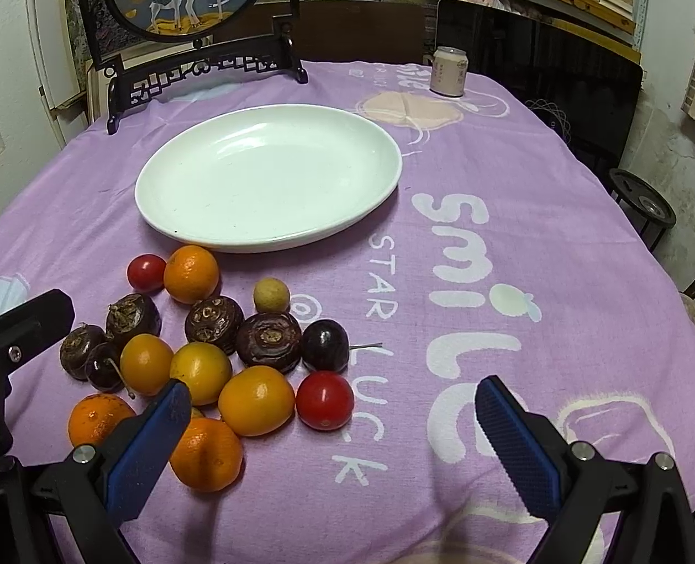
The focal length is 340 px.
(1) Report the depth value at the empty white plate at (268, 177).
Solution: 0.32 metres
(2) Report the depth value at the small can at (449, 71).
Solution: 0.50 metres
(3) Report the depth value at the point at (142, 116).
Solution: 0.49 metres
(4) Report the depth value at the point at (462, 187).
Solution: 0.32 metres
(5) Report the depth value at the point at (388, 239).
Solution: 0.27 metres
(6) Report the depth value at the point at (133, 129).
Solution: 0.45 metres
